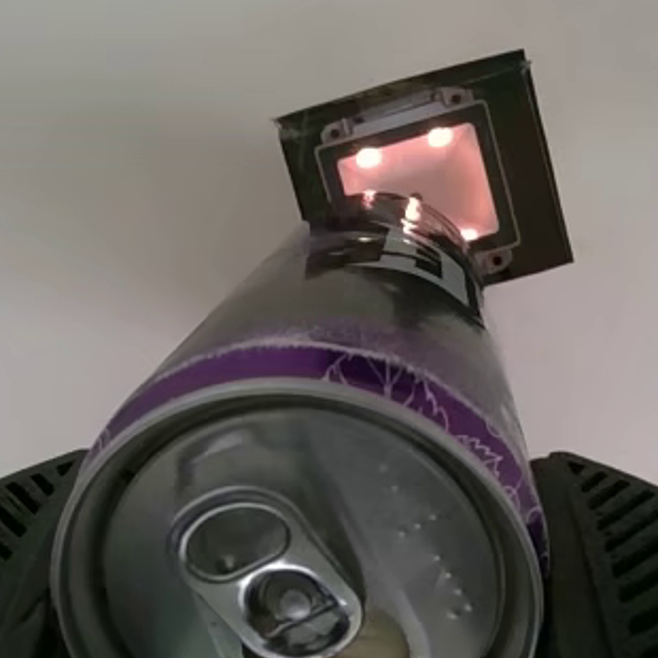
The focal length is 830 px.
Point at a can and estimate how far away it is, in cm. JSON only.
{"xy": [300, 557], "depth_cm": 8.8}
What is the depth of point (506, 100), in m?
0.222
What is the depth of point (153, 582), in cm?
9.6
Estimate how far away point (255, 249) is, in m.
0.232
